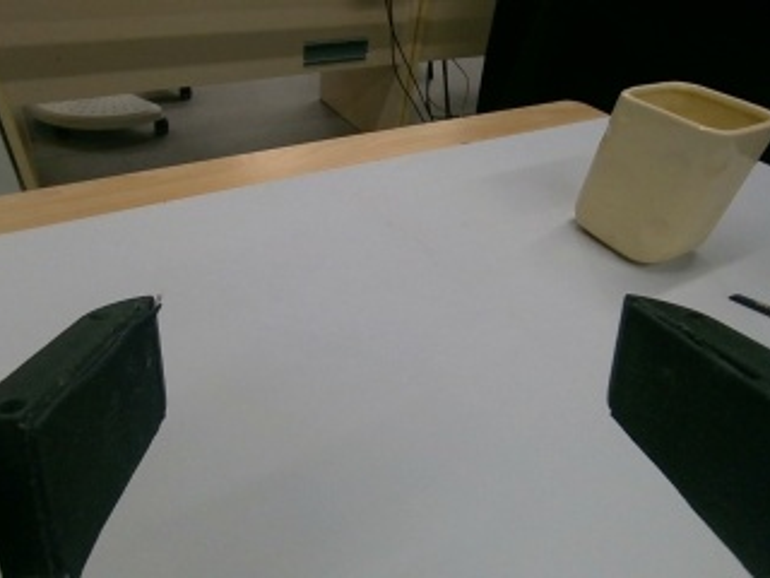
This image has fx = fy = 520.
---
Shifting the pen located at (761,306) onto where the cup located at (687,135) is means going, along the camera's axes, 0.074 meters left, 0.110 meters up and 0.032 meters back.
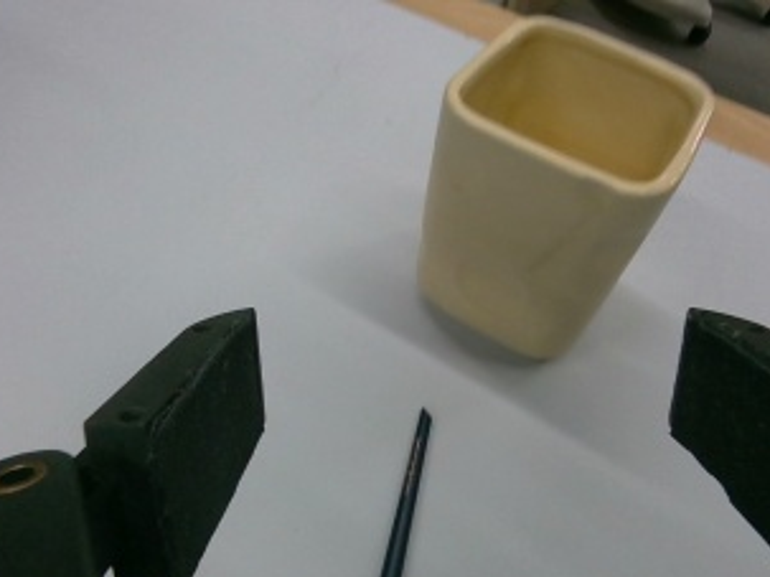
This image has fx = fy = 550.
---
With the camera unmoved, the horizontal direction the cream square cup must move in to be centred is left.
